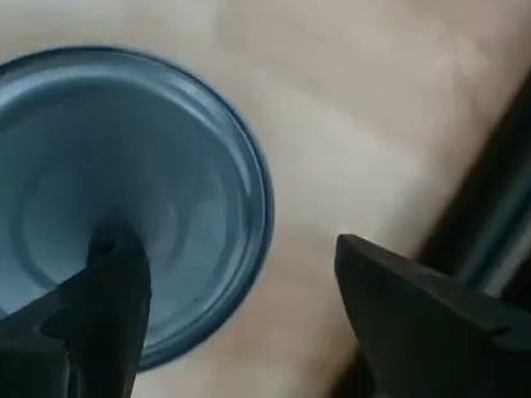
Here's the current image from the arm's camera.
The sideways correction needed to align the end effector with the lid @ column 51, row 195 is 5.5 centimeters left.
